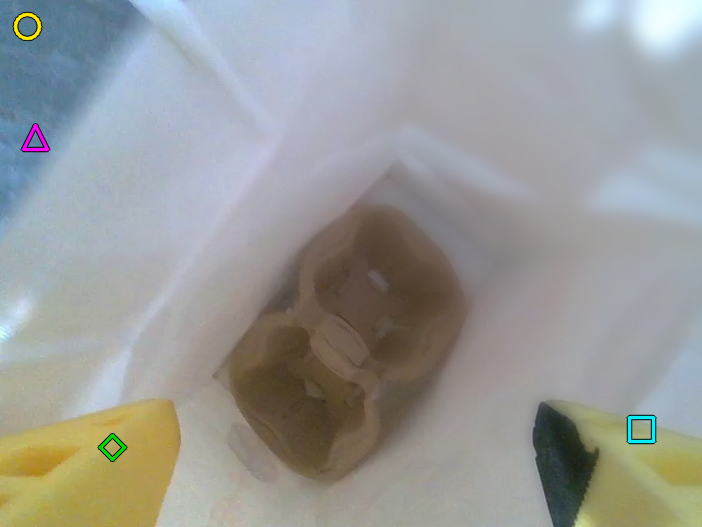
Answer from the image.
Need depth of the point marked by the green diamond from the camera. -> 74 mm.
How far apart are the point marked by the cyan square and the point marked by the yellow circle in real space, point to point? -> 314 mm.
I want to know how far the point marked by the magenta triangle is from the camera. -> 246 mm.
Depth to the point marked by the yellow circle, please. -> 231 mm.
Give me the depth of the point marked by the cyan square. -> 75 mm.
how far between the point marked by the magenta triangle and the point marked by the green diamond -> 244 mm.
